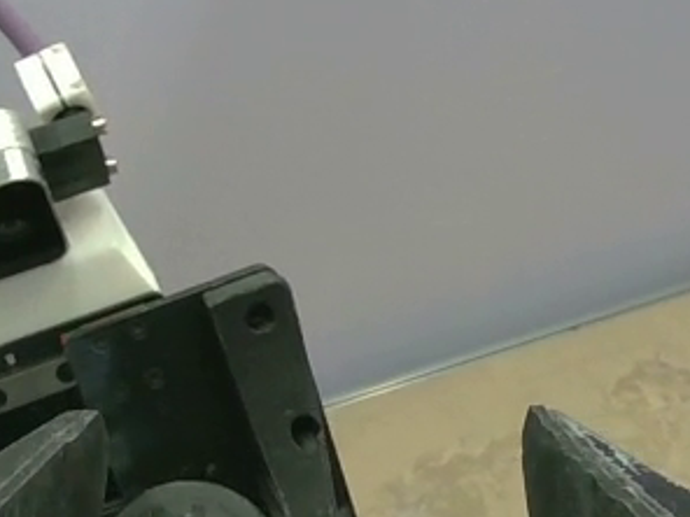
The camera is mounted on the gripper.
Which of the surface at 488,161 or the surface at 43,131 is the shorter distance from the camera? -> The surface at 43,131
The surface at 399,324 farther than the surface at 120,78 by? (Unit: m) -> 0.173 m
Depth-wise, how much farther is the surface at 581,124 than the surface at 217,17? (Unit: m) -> 0.124 m
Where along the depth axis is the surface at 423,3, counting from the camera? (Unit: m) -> 0.768 m
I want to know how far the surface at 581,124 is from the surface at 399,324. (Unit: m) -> 0.254 m
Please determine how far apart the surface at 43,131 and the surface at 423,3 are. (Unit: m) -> 0.585 m
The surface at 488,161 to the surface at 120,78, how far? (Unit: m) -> 0.335 m
